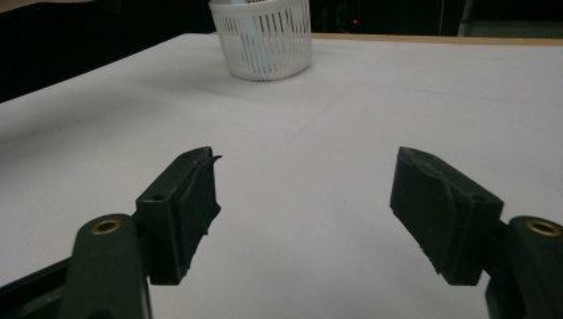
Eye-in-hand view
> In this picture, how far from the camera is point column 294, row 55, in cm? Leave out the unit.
35.9
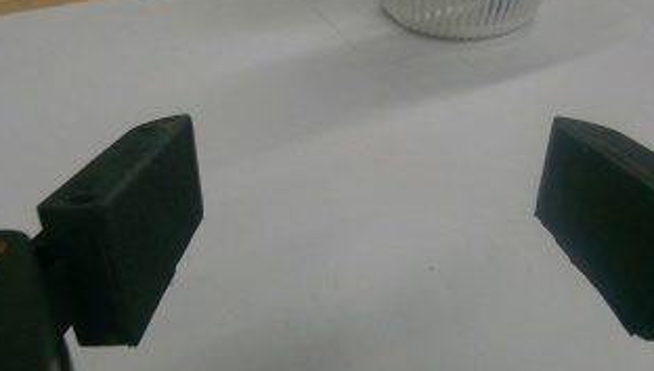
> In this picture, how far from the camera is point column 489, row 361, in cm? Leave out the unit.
16.8
